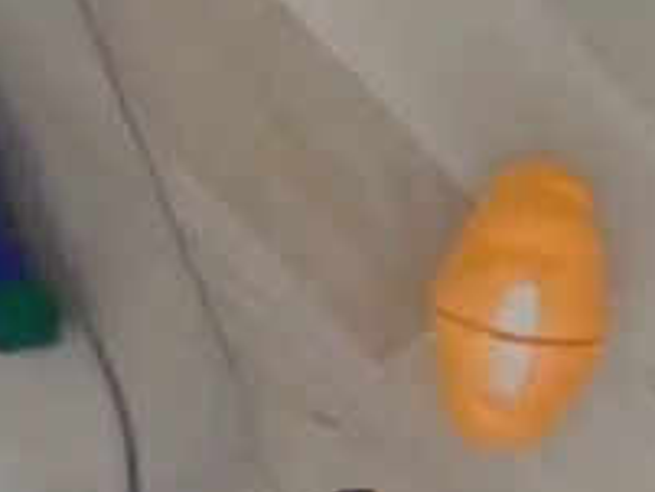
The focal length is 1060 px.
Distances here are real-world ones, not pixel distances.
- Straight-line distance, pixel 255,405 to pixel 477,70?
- 10.8 cm.
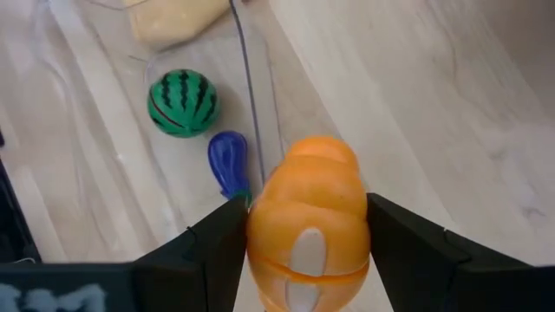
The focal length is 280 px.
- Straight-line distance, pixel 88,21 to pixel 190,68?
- 15.3 cm.
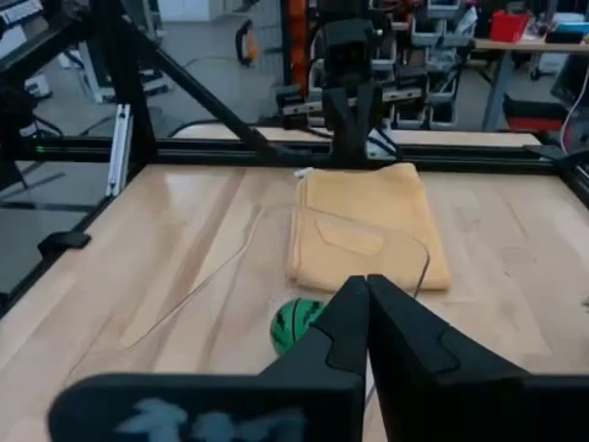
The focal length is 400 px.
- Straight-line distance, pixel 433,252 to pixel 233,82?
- 359.3 cm.
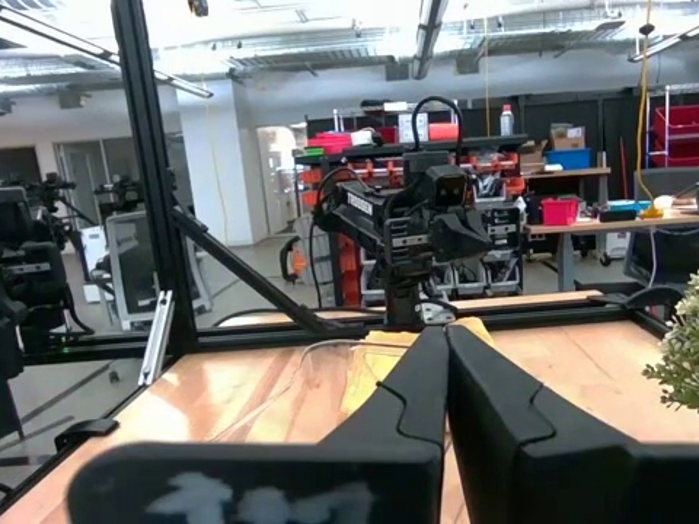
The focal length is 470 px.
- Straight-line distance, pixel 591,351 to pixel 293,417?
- 39.8 cm.
